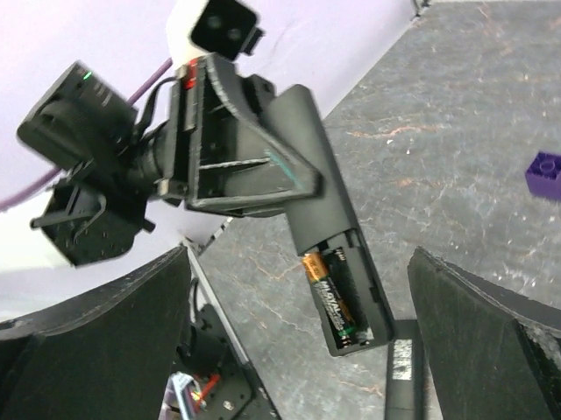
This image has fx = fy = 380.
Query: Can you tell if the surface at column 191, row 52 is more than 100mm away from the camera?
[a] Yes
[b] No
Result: [a]
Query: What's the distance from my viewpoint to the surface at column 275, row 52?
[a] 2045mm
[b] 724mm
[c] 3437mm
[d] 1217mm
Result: [b]
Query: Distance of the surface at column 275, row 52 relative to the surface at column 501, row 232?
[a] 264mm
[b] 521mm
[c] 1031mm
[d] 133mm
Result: [b]
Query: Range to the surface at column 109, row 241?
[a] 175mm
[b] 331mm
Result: [b]
